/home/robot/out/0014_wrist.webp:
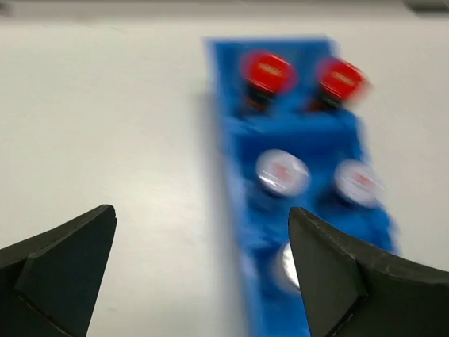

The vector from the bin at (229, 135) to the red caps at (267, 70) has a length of 10.7 cm.
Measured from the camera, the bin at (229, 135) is 41.7 cm away.
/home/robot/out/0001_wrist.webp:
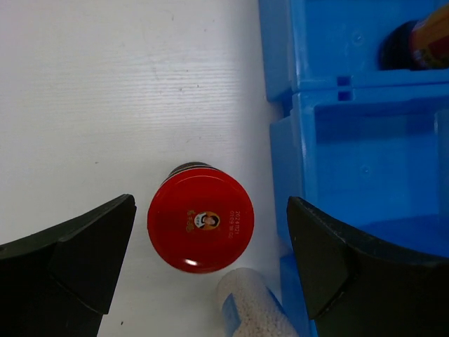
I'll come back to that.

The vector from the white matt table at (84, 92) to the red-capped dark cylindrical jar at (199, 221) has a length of 20.4 cm.
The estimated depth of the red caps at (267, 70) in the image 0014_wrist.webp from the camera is 43.5 cm.
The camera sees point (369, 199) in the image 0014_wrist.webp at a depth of 42.2 cm.
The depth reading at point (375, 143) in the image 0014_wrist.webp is 57.6 cm.
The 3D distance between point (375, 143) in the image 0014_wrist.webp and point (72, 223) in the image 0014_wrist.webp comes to 57.3 cm.
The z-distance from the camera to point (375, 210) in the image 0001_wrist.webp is 32.6 cm.
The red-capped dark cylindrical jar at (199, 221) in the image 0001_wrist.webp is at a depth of 16.8 cm.
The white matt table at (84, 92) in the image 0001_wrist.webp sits 28.2 cm from the camera.
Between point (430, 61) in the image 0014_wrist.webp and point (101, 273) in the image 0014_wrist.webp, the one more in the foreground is point (101, 273) in the image 0014_wrist.webp.
